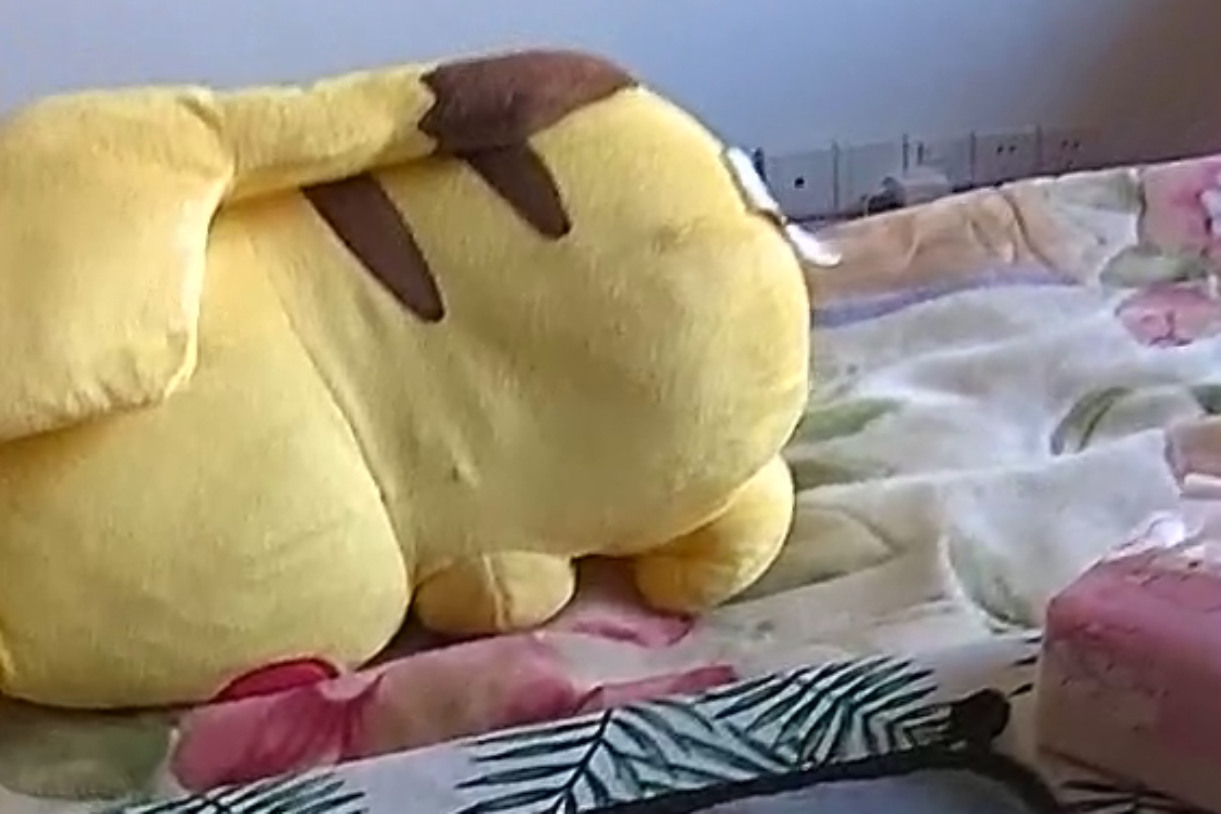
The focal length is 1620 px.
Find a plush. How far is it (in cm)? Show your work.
Location: (217, 382)
Edge pixels: (80, 95), (248, 671)
Size in the image = √((248 − 80)² + (671 − 95)²) = 600 px
Physical size ≈ 22.1 cm
Depth = focal length × physical size / size in the image = 1620 × 22.1 / 600 = 59.7 cm
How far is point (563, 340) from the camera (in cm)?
58.8
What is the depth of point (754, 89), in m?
1.598
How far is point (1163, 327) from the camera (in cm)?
81.6
